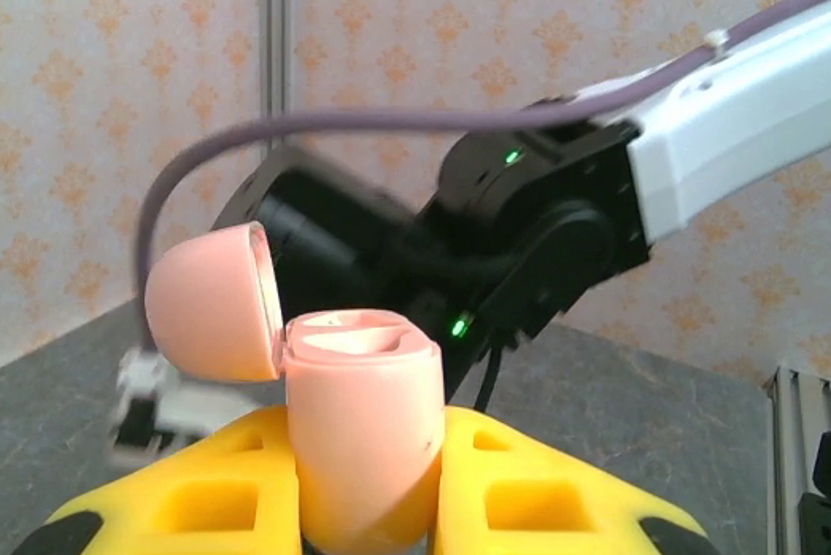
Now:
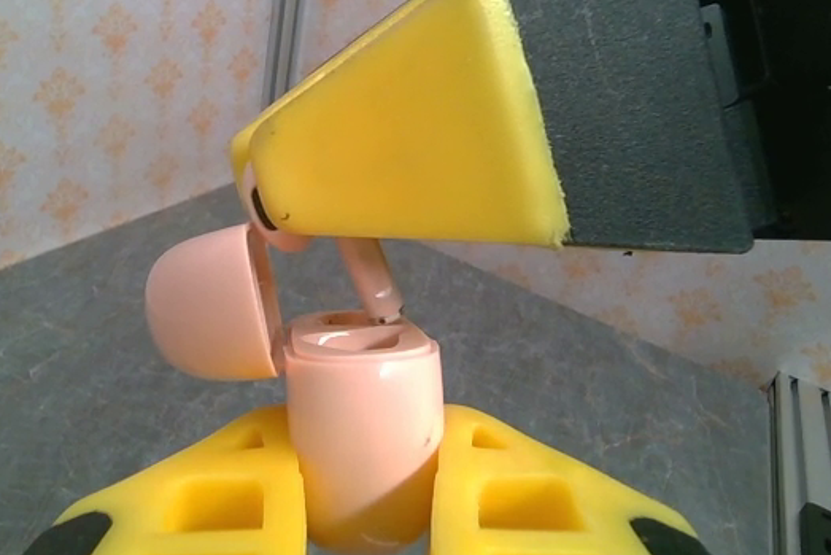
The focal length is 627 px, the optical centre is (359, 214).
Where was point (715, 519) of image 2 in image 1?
[715, 517]
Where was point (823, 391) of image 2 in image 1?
[825, 382]
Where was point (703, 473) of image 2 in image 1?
[702, 474]
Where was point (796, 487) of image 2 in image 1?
[796, 479]
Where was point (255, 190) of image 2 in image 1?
moved
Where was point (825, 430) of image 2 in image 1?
[825, 420]
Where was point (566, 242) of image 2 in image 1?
moved
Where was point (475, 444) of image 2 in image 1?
on the gripper
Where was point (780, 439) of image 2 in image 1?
[780, 433]
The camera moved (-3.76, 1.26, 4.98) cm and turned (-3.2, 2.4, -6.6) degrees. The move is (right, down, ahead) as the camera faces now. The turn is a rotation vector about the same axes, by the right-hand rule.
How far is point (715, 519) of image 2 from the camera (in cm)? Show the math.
Match in image 1: (715, 517)
Lens distortion: small
Corrected for the turn = (715, 517) rotated by (3.2, -2.4, 6.6) degrees = (639, 504)
Parallax in x = 639 − 715 = -76 px
Pixels from centre = 639 − 359 = 280 px
Depth = (focal length × move right − pixels from centre × move ahead) / parallax = (627 × (-3.76) − 280 × 4.98) / (-76) = (-2357.52 − 1394.4) / (-76) = -3751.92 / (-76) = 49.4 cm
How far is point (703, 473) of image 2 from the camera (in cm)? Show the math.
Match in image 1: (702, 474)
Lens distortion: small
Corrected for the turn = (702, 474) rotated by (3.2, -2.4, 6.6) degrees = (633, 463)
Parallax in x = 633 − 703 = -70 px
Pixels from centre = 633 − 359 = 274 px
Depth = (focal length × move right − pixels from centre × move ahead) / parallax = (627 × (-3.76) − 274 × 4.98) / (-70) = (-2357.52 − 1364.52) / (-70) = -3722.04 / (-70) = 53.2 cm
